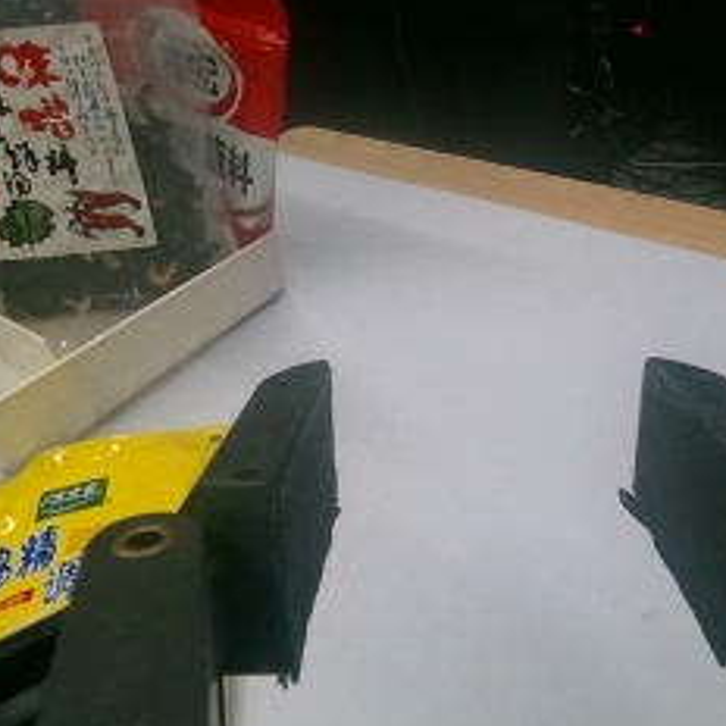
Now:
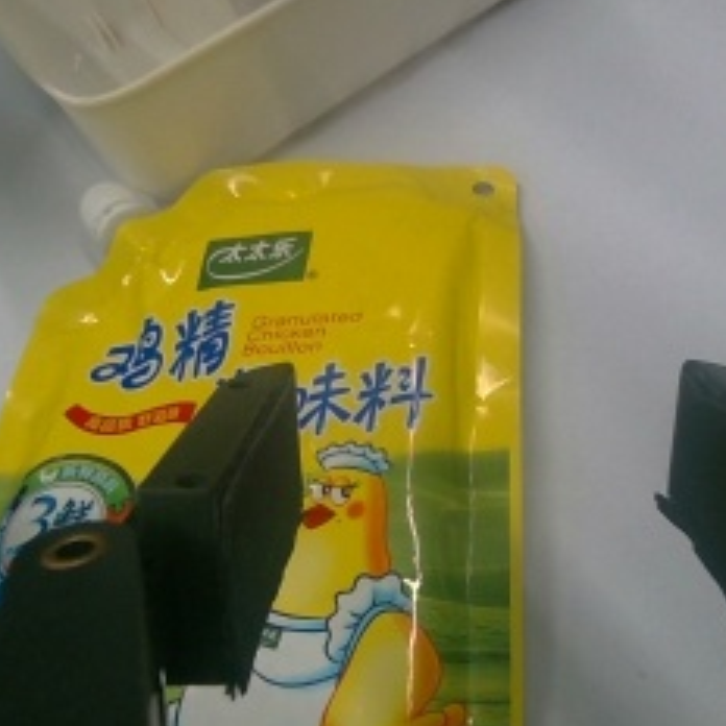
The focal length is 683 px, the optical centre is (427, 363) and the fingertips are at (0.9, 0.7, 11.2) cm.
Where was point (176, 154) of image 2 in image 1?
[18, 443]
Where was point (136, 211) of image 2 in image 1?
out of view
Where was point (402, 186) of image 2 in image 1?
[165, 443]
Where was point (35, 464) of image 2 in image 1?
out of view
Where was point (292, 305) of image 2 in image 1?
[96, 519]
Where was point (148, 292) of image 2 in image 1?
[0, 531]
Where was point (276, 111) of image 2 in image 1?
[86, 408]
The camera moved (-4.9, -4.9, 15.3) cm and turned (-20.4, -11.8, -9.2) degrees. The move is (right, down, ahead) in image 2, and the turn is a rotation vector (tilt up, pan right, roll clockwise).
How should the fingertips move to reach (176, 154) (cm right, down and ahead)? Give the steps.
Match in image 1: (18, 443)
Lens distortion: small, but the point shifts too little to triangulate reliably
Depth ≈ 21.7 cm
Right of the camera = (x - centre x) * depth / focal length = (176 - 427) * 21.7 / 683 = -8.0 cm
Down from the camera = (y - centre y) * depth / focal length = (154 - 363) * 21.7 / 683 = -6.6 cm
Offset = (right, down, depth) - fingertips = (-8.0, -6.6, 21.7) - (0.9, 0.7, 11.2) = (-8.9, -7.3, 10.5) cm
Between the fingers? no
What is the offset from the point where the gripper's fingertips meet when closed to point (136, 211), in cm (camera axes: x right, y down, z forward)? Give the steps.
Match in image 1: out of view, so can't triangulate
Depth ≈ 21.9 cm
Right of the camera = (x - centre x) * depth / focal length = (136 - 427) * 21.9 / 683 = -9.3 cm
Down from the camera = (y - centre y) * depth / focal length = (211 - 363) * 21.9 / 683 = -4.9 cm
Offset = (right, down, depth) - fingertips = (-9.3, -4.9, 21.9) - (0.9, 0.7, 11.2) = (-10.2, -5.6, 10.7) cm
Between the fingers? no
